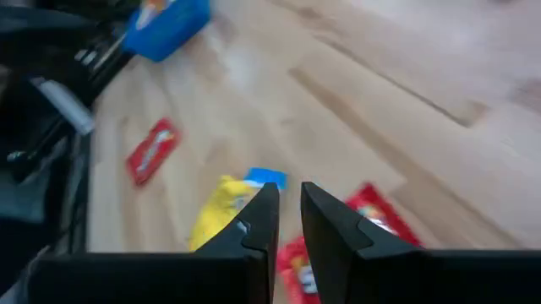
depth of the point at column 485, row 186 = 139 millimeters
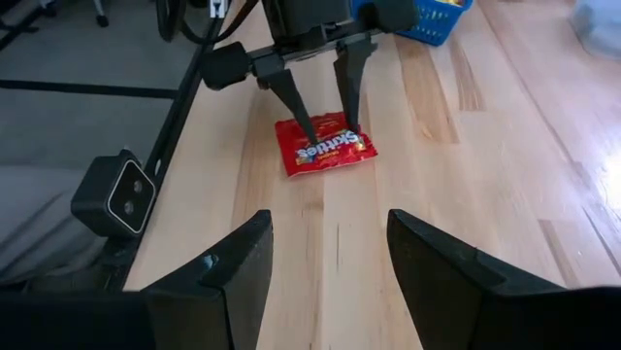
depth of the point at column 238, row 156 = 293 millimeters
